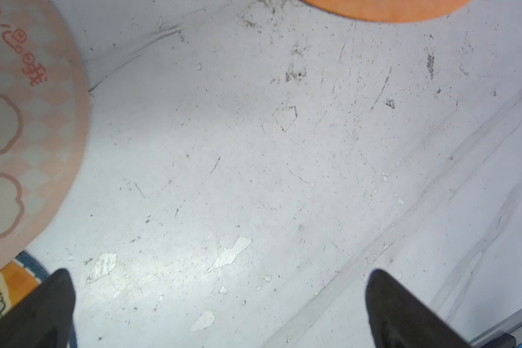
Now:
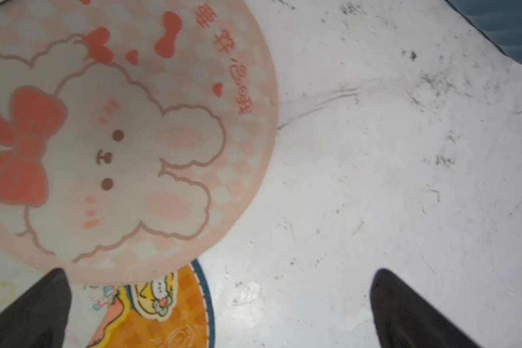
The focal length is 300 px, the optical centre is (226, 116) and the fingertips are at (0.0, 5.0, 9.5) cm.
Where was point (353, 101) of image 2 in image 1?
[178, 39]
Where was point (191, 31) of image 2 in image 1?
out of view
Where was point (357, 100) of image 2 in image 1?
[182, 37]
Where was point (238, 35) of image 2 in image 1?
out of view
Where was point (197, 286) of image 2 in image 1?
[33, 279]
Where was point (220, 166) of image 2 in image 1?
[22, 148]
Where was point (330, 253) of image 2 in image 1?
[189, 198]
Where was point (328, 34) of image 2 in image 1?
out of view
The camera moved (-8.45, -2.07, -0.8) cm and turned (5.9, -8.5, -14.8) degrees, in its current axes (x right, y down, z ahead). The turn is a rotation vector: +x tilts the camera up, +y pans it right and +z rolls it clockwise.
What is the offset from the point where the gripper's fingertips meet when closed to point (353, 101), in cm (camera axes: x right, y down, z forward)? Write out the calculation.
Match in image 1: (178, 39)
Lens distortion: small
Corrected for the turn = (178, 39) rotated by (-5.9, 8.5, 14.8) degrees = (240, 68)
Parallax in x = 240 - 353 = -113 px
Pixels from centre = 240 - 226 = 14 px
Depth = (focal length * move right - pixels from centre * move ahead) / parallax = (300 * (-8.45) - 14 * (-0.8)) / (-113) = (-2535 - (-11.2)) / (-113) = -2523.8 / (-113) = 22.3 cm
Right of the camera = (x - centre x) * depth / focal length = (353 - 226) * 22.3 / 300 = 9.4 cm
Down from the camera = (y - centre y) * depth / focal length = (101 - 116) * 22.3 / 300 = -1.1 cm
From the fingertips = (right, down, depth) - fingertips = (9.4, -1.1, 22.3) - (0.0, 5.0, 9.5) = (9.4, -6.1, 12.8) cm
Would the fingertips close on that exact spot? no
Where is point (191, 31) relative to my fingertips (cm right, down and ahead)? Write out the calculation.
Match in image 1: out of view, so can't triangulate
Depth ~ 17.9 cm
Right of the camera ~ -2.1 cm
Down from the camera ~ -4.7 cm
From the fingertips = (right, down, depth) - fingertips = (-2.1, -4.7, 17.9) - (0.0, 5.0, 9.5) = (-2.1, -9.7, 8.4) cm
Would the fingertips close on that exact spot? no
